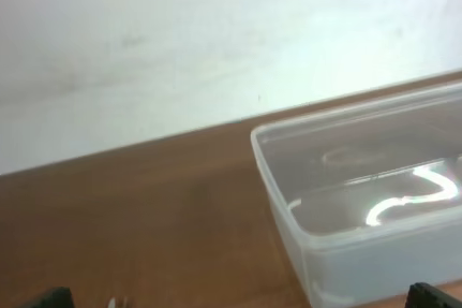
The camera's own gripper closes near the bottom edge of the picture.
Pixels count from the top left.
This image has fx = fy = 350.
How much farther forward along the approach axis is the container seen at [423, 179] than the fingertips?
=> 0.306 meters
side-to-side offset of the container from fingertips
=> right 0.220 meters
